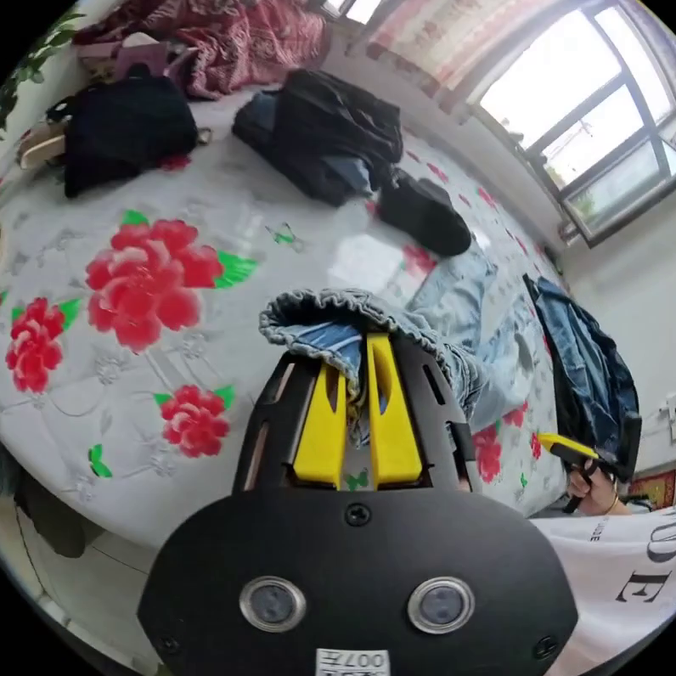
What's the distance from my viewpoint to the point at (503,311)?
61.6 cm
i need the depth for the point at (551,291)
77.1 cm
So how far away from us is the point at (244,294) in this picture?
30.0 cm
Tell me how far it is between the point at (210,227) and the point at (503,311).
76.2 cm
